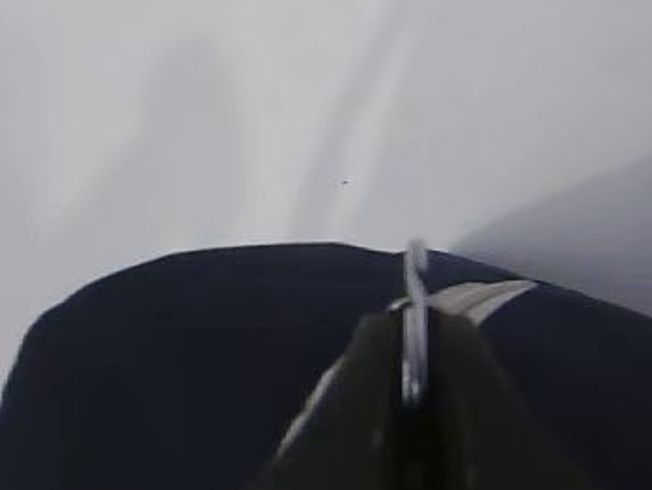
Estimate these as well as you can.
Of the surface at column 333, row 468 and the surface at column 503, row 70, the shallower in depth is the surface at column 333, row 468.
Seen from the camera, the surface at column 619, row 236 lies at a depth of 0.32 meters.
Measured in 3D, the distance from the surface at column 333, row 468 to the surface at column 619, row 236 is 0.26 meters.
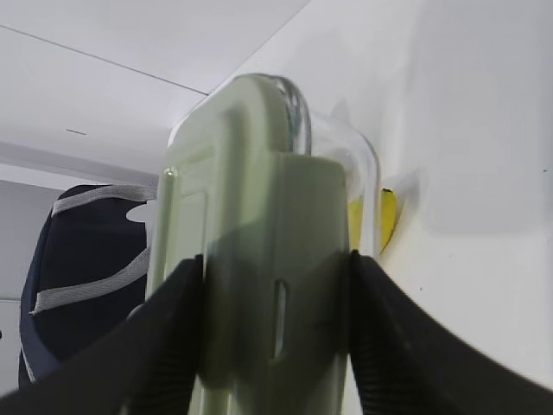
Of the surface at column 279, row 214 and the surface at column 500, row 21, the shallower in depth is the surface at column 279, row 214.
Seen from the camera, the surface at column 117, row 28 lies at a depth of 0.61 meters.
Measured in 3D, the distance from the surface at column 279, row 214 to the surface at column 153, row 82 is 0.73 meters.
